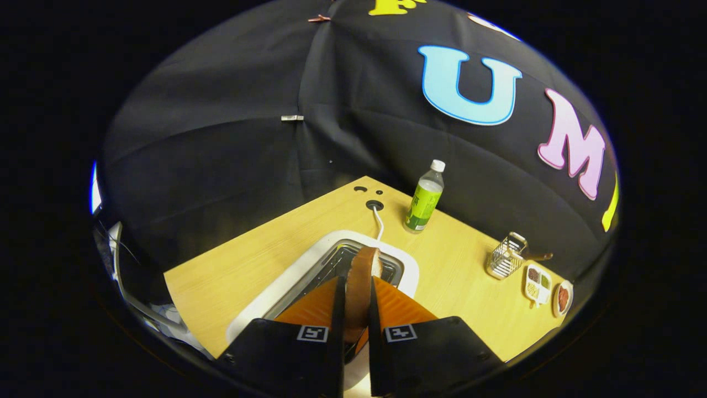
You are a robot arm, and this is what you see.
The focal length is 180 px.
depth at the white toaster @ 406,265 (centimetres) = 17.2
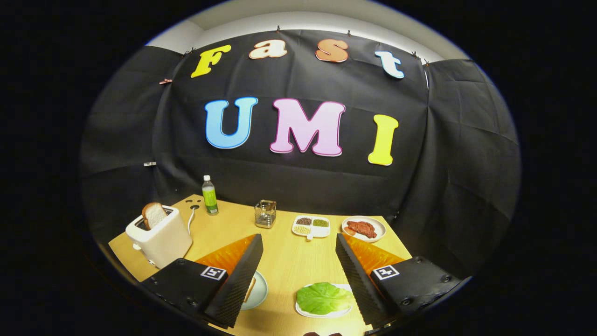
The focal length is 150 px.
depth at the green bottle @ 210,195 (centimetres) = 58.7
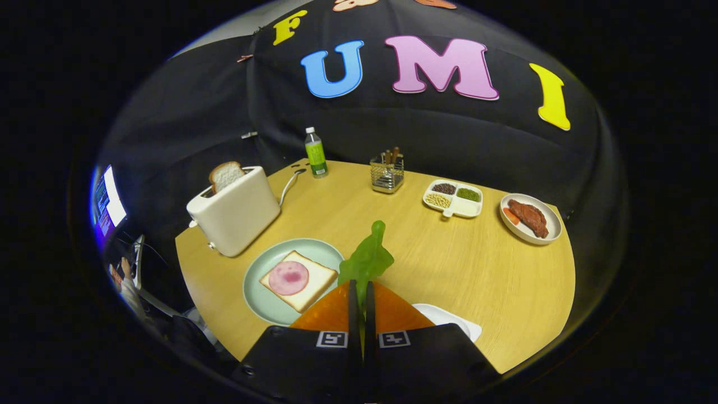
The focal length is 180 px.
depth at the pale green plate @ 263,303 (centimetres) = 23.1
